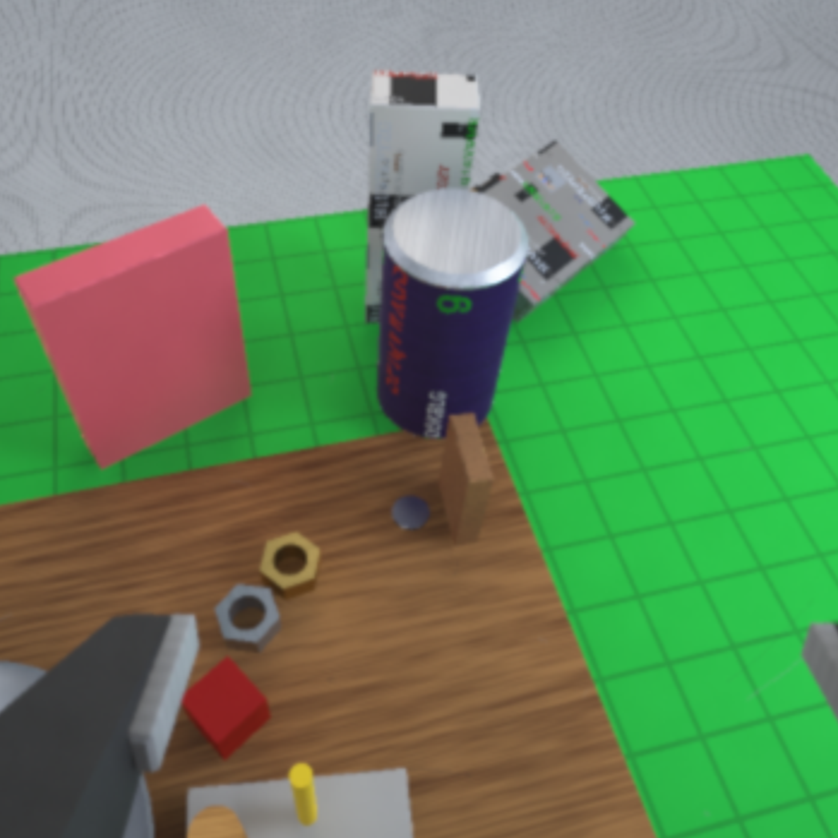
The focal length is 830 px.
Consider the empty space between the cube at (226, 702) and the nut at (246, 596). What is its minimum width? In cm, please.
1.2
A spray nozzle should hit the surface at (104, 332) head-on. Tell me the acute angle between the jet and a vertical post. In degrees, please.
90
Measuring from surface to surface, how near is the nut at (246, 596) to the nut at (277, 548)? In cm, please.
0.4
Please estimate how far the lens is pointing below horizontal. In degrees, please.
53
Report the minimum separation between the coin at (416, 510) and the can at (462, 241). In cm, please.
3.5
